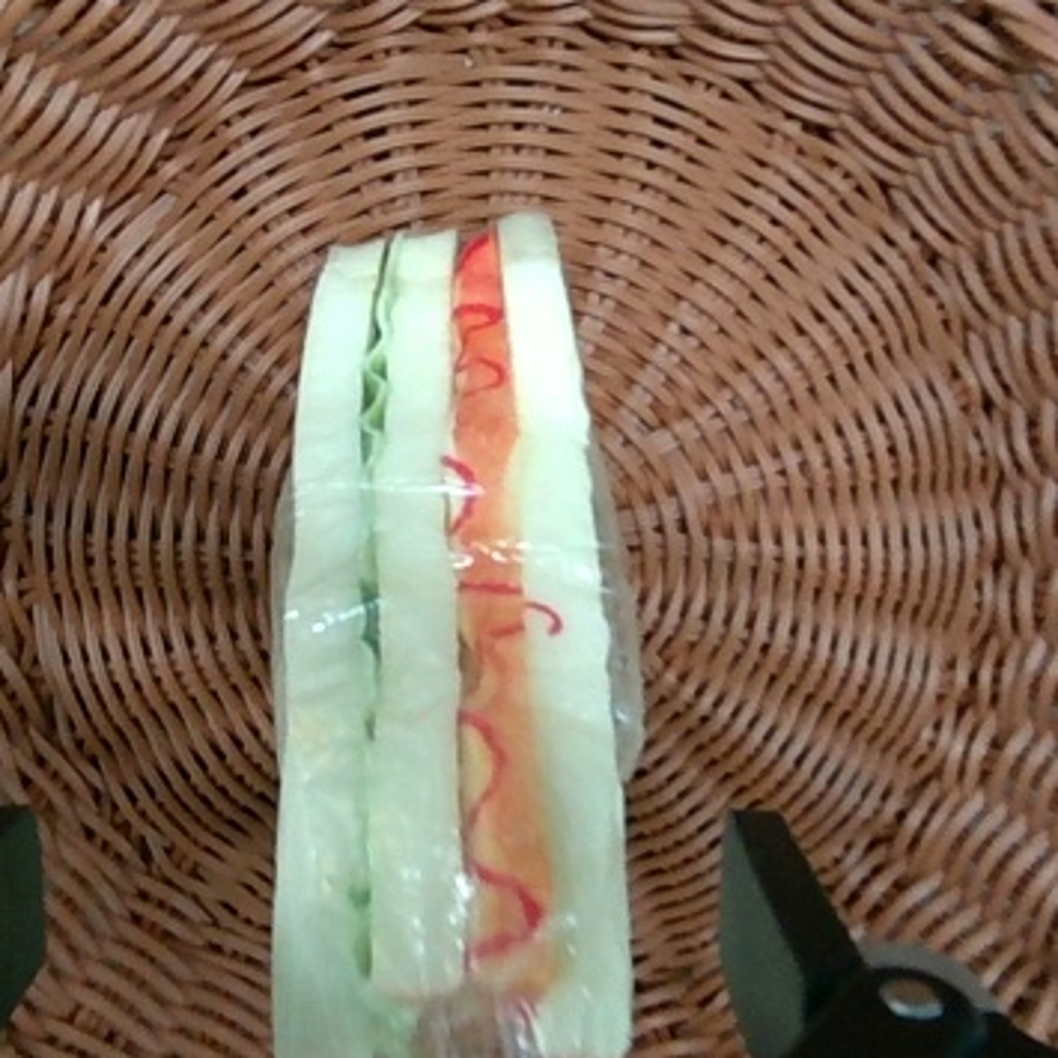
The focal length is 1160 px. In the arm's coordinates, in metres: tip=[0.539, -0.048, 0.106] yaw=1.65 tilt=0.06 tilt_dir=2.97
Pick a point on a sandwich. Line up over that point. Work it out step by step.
Sandwich: pixel (445, 716)
Spot straight below the gripper: (390, 829)
Error right in the picture ≈ 0.008 m
Error up in the picture ≈ 0.015 m
Picture right, in the arm's axes = (cos(yaw), sin(yaw)) = (cos(1.65), sin(1.65)) = (-0.079, 0.997)
Picture up, in the arm's axes = (-sin(yaw), cos(yaw)) = (-0.997, -0.079)
Move = error right * picture right + error up * picture up = 0.008 * (-0.079, 0.997) + 0.015 * (-0.997, -0.079) = (-0.016, 0.007) m
Goal = tip + move = (0.539, -0.048) + (-0.016, 0.007) = (0.523, -0.041) m
Length of the move = sqrt((-0.016)^2 + 0.007^2) = 0.017 m
Lined up before moving (within 0.02 m)? 0.017 < 0.02, so yes
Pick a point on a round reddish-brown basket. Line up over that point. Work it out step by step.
Round reddish-brown basket: pixel (946, 478)
Spot straight below the gripper: (390, 829)
Error right in the picture ≈ 0.117 m
Error up in the picture ≈ 0.037 m
Picture right, in the arm's axes = (cos(yaw), sin(yaw)) = (cos(1.65), sin(1.65)) = (-0.079, 0.997)
Picture up, in the arm's axes = (-sin(yaw), cos(yaw)) = (-0.997, -0.079)
Move = error right * picture right + error up * picture up = 0.117 * (-0.079, 0.997) + 0.037 * (-0.997, -0.079) = (-0.046, 0.114) m
Goal = tip + move = (0.539, -0.048) + (-0.046, 0.114) = (0.493, 0.066) m
Length of the move = sqrt((-0.046)^2 + 0.114^2) = 0.123 m
Lined up before moving (within 0.02 m)? 0.123 >= 0.02, so no
